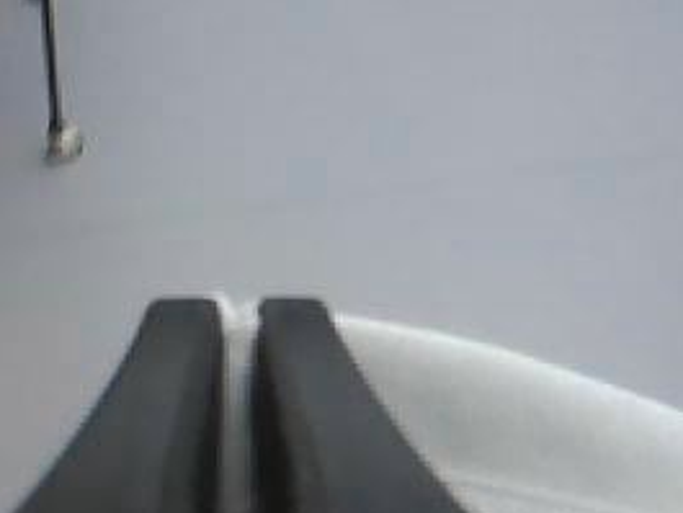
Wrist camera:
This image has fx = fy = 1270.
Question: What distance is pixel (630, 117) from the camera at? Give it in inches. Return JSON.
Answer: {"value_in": 91.2}

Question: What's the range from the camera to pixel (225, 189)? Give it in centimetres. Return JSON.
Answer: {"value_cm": 214.9}

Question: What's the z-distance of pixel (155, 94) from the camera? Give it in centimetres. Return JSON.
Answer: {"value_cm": 239.9}

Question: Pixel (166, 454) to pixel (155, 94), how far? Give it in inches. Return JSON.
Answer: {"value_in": 92.8}

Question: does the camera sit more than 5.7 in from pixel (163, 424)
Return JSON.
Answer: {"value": false}

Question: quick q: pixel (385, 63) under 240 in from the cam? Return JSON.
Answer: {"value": true}

